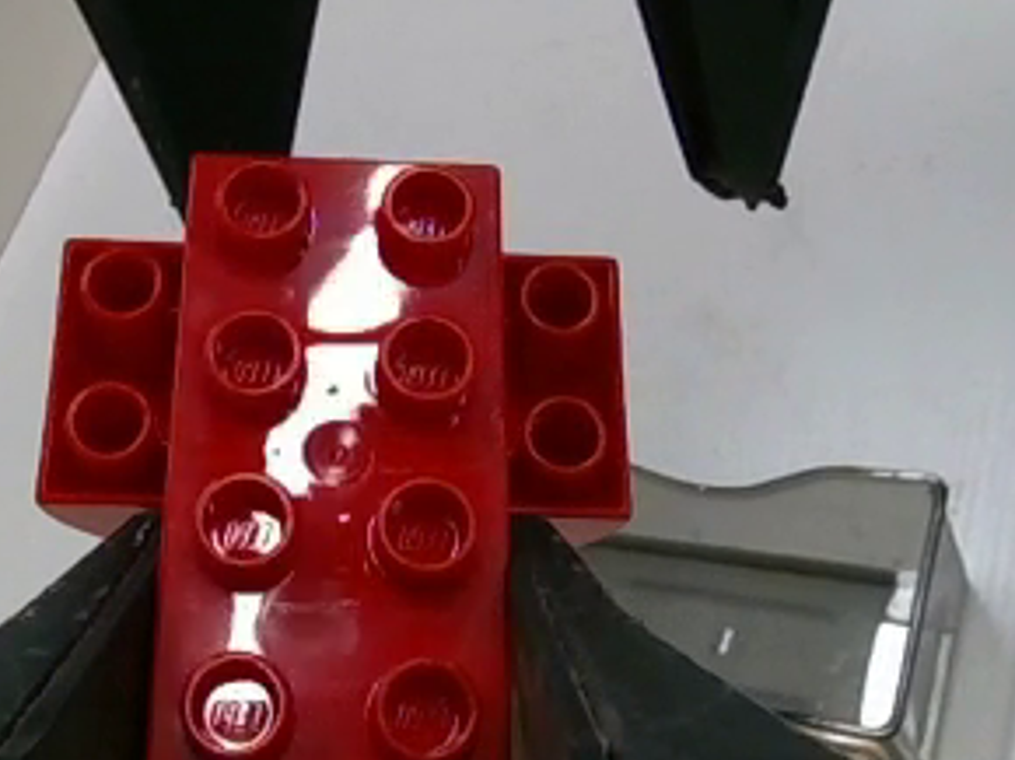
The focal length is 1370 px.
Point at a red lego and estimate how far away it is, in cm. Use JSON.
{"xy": [334, 390], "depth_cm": 13.1}
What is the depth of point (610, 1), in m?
0.667
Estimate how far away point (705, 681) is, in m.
0.096
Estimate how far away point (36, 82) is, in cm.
81.9
